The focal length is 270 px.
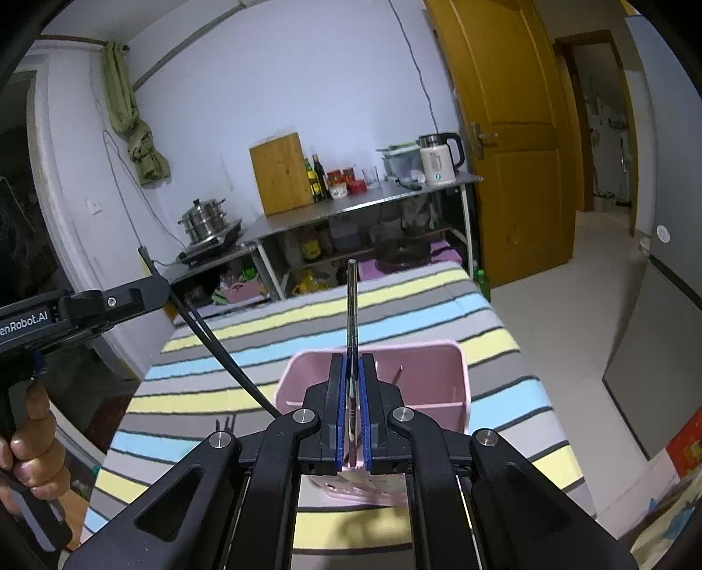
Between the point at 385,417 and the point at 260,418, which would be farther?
the point at 260,418

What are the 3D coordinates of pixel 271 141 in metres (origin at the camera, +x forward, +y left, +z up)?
(1.329, 0.440, 0.872)

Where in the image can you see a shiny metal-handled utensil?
(352, 307)

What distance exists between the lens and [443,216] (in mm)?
1517

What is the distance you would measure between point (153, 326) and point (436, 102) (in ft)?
6.92

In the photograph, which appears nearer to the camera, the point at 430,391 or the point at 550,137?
the point at 430,391

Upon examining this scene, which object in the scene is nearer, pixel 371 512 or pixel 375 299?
pixel 371 512

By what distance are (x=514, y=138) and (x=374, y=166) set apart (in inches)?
31.64

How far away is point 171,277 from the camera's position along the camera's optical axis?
126.2 cm

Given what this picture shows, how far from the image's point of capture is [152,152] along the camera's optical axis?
121.4 cm

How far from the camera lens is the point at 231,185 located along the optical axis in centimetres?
146.5

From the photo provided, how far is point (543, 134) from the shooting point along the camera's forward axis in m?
1.03

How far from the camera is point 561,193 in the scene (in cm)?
121.7

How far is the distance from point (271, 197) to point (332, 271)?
0.59 metres

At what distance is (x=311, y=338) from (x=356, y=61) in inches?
61.71

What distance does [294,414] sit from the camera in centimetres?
7.7

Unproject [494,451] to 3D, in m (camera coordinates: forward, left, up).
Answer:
(0.058, -0.041, -0.044)

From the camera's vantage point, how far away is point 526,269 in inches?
58.01
